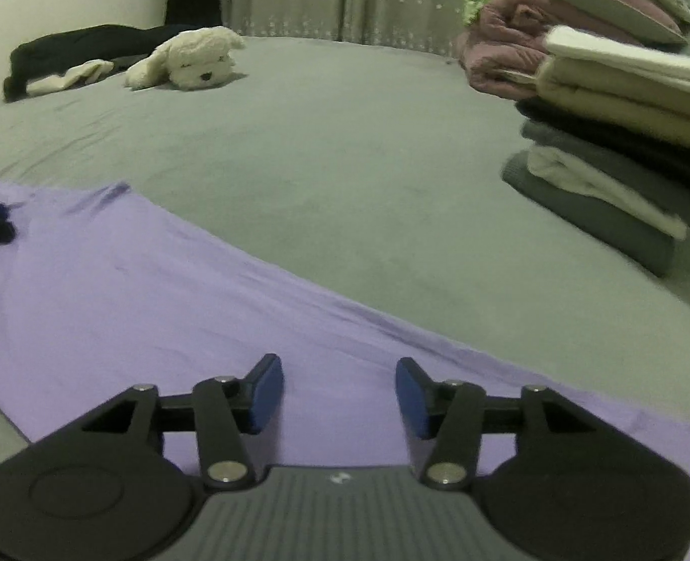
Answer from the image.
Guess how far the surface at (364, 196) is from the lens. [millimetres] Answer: 302 millimetres
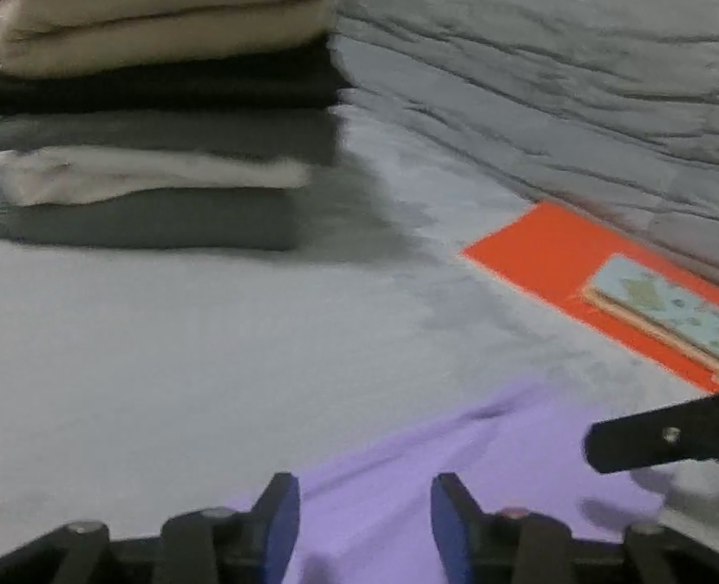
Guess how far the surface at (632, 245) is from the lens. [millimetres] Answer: 483 millimetres
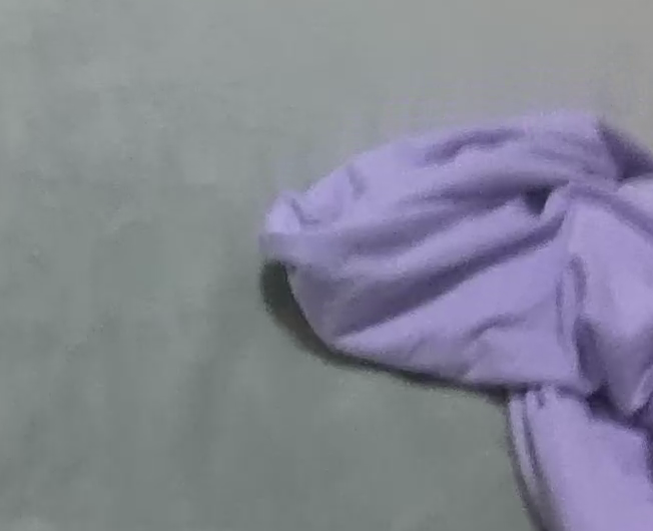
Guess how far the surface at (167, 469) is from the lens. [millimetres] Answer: 171 millimetres
